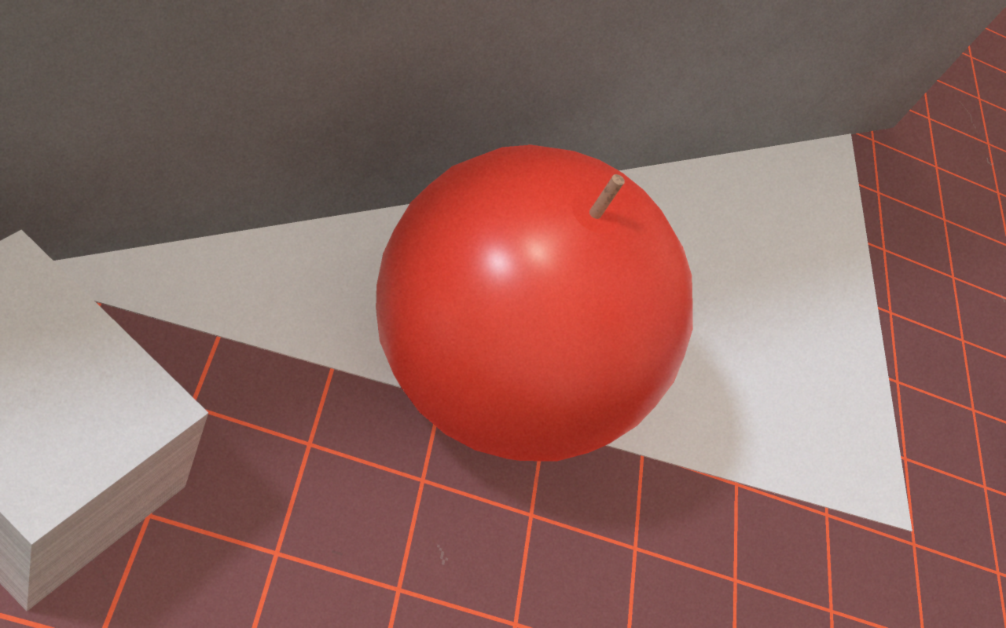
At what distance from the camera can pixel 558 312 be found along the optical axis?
199mm

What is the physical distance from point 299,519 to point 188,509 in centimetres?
2.2

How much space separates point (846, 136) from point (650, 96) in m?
0.109

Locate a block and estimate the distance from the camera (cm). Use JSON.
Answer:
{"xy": [77, 426], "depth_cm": 18.1}

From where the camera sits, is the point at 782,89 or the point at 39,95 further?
the point at 782,89

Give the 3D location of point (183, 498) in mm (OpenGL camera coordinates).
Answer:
(-62, -36, -213)

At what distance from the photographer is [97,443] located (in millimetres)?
181

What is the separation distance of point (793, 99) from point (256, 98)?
174 mm

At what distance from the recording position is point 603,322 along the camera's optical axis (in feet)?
0.660

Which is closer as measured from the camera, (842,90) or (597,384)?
(597,384)

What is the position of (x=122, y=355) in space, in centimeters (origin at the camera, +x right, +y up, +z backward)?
(-6.7, -0.7, -19.1)

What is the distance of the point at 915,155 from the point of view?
1.224 feet

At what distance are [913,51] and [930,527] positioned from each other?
146mm

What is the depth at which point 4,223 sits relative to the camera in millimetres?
214

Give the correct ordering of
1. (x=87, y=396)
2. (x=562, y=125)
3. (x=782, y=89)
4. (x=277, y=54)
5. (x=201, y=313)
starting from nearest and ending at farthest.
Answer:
(x=87, y=396) < (x=277, y=54) < (x=201, y=313) < (x=562, y=125) < (x=782, y=89)

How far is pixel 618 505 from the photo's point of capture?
24.9 cm

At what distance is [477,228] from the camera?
20.4 cm

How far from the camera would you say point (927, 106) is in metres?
0.394
